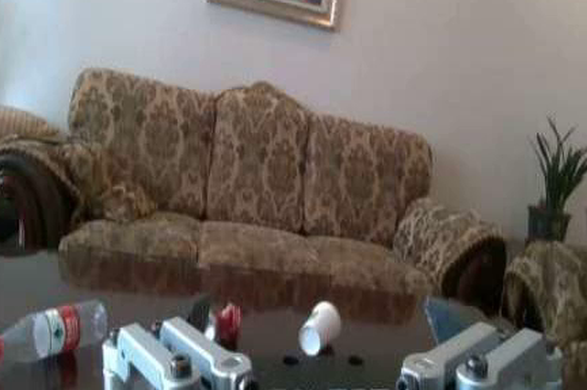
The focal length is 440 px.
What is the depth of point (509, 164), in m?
3.167
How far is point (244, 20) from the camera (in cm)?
281.7
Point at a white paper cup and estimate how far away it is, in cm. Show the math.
Location: (320, 328)
Endpoints: (305, 320), (334, 339)
Size in pixels = √((334 − 305)² + (339 − 320)²) = 35 px
Actual size ≈ 7.9 cm
Depth = focal length × actual size / size in pixels = 440 × 7.9 / 35 = 99.3 cm
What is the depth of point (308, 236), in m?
2.551
